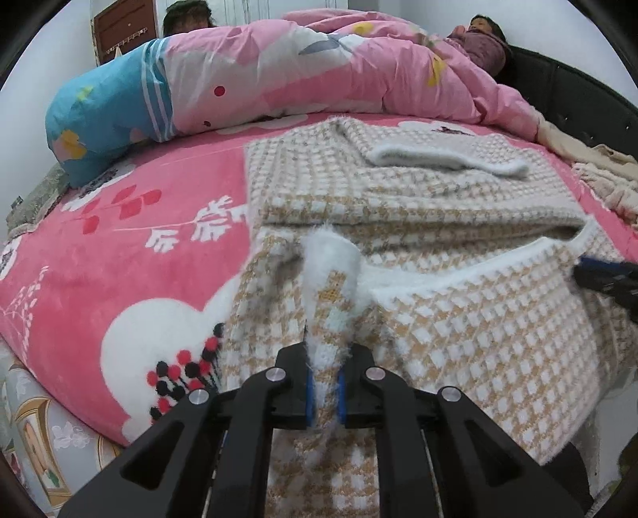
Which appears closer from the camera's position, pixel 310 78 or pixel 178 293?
pixel 178 293

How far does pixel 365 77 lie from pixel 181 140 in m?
0.42

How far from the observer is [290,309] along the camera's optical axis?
14.7cm

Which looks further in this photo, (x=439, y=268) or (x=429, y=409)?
(x=439, y=268)

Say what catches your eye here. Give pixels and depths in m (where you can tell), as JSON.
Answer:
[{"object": "pink duvet", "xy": [319, 72], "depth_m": 0.357}, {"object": "pink sheet", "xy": [120, 259], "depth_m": 0.187}, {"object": "black headboard", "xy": [578, 92]}, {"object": "fuzzy tan-and-white houndstooth garment", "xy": [399, 207], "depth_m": 0.163}]

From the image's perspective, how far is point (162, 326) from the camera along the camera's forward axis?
14.0cm

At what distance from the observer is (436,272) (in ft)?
0.50

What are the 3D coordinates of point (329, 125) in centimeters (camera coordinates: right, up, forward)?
(1.5, 18.4, 28.1)

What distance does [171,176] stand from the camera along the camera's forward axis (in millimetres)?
301

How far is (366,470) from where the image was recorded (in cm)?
8.5

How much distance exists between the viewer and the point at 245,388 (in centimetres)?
6.9

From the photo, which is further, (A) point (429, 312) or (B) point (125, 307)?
(B) point (125, 307)

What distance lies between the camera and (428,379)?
0.10m

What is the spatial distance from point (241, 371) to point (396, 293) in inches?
3.71

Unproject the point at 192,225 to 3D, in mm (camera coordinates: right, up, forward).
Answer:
(-119, 40, 211)

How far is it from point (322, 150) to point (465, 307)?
0.18 m

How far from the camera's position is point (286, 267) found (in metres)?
0.16

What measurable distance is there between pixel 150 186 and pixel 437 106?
1.993ft
